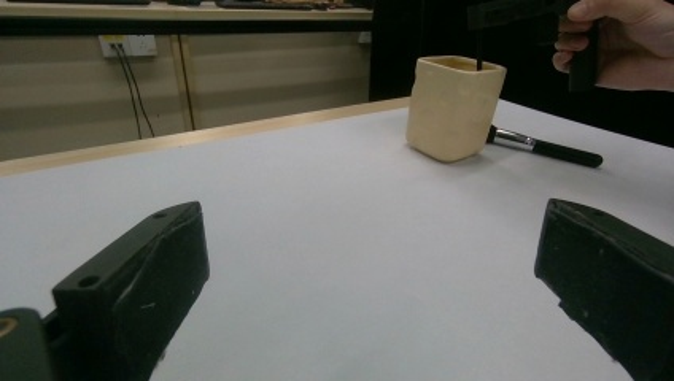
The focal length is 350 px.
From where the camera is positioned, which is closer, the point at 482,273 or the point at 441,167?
the point at 482,273

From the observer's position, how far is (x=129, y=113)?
1297 mm

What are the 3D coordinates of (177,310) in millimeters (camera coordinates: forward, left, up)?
(75, 35, -26)

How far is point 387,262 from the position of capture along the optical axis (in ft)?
0.855

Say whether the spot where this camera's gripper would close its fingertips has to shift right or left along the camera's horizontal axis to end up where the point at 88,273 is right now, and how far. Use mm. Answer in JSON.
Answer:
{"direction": "left", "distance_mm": 53}

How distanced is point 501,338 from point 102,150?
48.3cm

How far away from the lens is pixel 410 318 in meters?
0.217

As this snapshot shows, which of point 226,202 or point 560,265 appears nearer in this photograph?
point 560,265

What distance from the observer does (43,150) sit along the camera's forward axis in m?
1.189

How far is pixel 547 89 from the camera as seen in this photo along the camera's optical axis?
101.5 cm

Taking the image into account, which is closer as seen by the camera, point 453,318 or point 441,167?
point 453,318

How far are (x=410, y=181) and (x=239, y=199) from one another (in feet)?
0.585

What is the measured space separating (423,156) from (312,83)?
1.408 metres

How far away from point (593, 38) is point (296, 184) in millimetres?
333

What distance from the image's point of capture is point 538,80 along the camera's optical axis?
1034 millimetres

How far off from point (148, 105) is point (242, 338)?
138.0cm

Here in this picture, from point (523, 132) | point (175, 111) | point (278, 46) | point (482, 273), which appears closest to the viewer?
point (482, 273)

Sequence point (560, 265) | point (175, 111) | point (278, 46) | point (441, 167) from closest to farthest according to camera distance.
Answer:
point (560, 265) → point (441, 167) → point (175, 111) → point (278, 46)

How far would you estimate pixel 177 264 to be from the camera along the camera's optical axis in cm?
7.5

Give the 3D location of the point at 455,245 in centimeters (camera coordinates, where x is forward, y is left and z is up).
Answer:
(28.3, -9.8, -4.6)

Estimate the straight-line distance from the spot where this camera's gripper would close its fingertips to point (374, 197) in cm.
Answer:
22.7

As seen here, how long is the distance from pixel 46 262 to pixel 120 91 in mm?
1237

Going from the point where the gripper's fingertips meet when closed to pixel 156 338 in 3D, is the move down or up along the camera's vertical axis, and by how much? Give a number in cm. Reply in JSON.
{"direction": "down", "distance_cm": 2.3}

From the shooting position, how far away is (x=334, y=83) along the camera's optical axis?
1804 millimetres

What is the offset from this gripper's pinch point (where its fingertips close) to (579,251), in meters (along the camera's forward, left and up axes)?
(-0.037, -0.043, -0.007)

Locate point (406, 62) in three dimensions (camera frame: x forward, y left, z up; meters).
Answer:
(1.385, -0.283, 0.515)

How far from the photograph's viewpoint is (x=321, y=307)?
0.724ft
